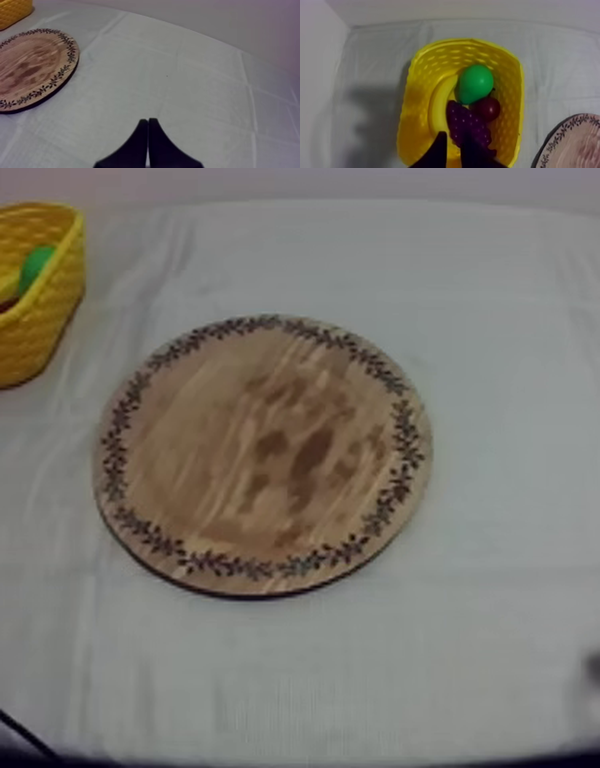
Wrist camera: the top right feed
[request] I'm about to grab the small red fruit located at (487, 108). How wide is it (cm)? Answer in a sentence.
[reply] The breadth of the small red fruit located at (487, 108) is about 4.7 cm.
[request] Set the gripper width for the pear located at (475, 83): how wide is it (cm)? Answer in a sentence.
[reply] The real width of the pear located at (475, 83) is roughly 8.3 cm.
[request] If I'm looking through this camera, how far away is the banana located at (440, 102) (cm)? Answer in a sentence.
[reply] From the viewpoint of this photo, the banana located at (440, 102) is 33.1 cm away.
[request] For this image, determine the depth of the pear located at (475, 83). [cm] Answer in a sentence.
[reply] The range from the camera to the pear located at (475, 83) is 31.1 cm.
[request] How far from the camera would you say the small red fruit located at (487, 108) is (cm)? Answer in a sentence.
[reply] Seen from the camera, the small red fruit located at (487, 108) lies at a depth of 31.2 cm.
